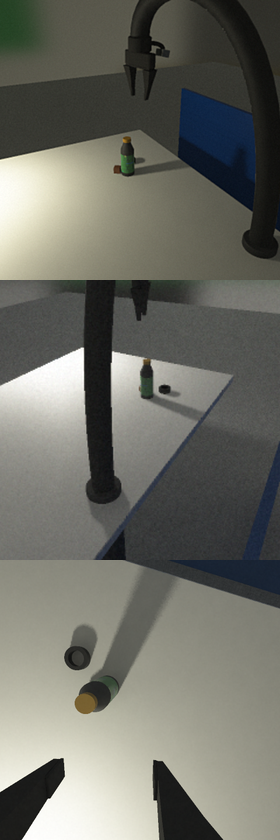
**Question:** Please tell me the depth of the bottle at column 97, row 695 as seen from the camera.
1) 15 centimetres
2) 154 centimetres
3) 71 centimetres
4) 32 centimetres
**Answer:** 4

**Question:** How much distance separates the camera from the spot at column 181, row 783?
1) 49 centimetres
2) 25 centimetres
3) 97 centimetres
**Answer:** 1

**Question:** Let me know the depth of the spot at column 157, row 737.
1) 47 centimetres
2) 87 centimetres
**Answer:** 1

